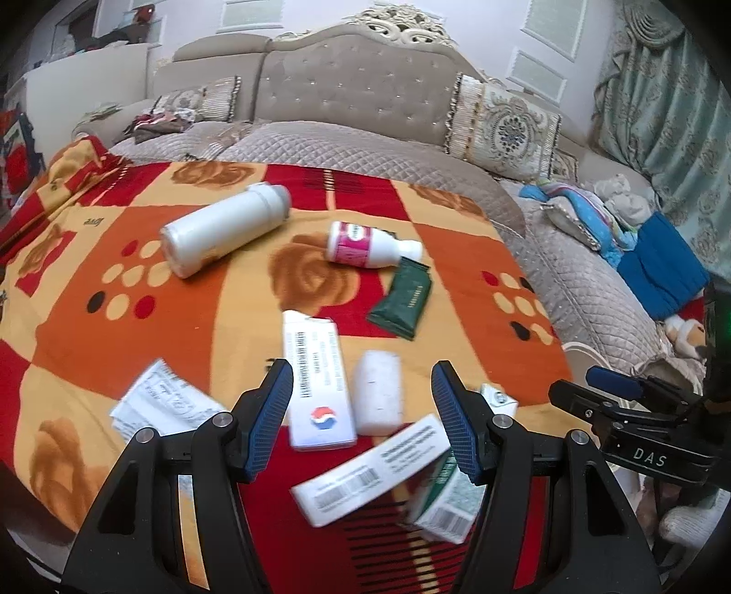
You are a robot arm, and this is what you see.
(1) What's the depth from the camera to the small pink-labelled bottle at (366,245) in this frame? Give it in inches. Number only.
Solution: 12.2
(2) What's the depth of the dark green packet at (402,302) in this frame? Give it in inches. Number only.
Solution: 11.3
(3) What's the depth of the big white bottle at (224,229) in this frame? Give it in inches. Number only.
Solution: 10.9
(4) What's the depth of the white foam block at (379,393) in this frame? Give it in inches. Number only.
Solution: 7.4
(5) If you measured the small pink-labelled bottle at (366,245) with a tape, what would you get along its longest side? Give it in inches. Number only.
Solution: 4.4
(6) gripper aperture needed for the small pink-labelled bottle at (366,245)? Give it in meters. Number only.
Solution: 0.047
